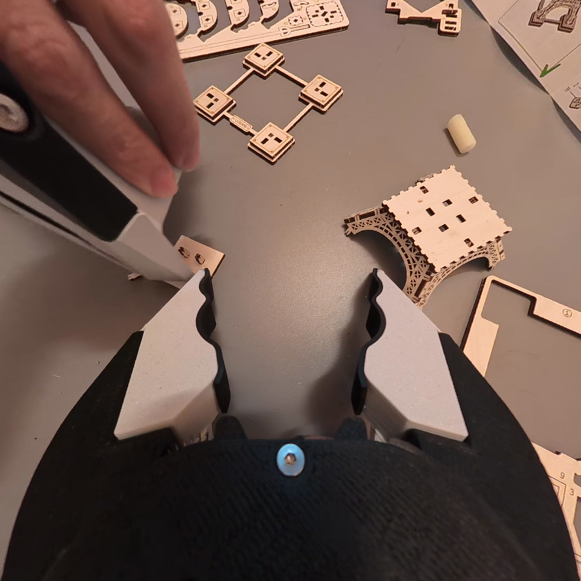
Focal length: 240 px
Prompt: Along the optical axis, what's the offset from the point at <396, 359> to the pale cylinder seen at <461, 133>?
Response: With the point at <396, 359> set to zero depth, the pale cylinder seen at <461, 133> sits at 9.0 centimetres.

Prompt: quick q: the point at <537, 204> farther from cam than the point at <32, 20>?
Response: yes

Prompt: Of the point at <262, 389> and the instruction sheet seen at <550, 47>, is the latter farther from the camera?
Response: yes

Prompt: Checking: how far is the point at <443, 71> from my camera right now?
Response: The scene depth at the point at <443, 71> is 19.2 centimetres.

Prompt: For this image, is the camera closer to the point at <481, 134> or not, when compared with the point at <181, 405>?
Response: no

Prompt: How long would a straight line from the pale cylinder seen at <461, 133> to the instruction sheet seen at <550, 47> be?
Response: Going straight from the pale cylinder seen at <461, 133> to the instruction sheet seen at <550, 47> covers 9.9 centimetres.

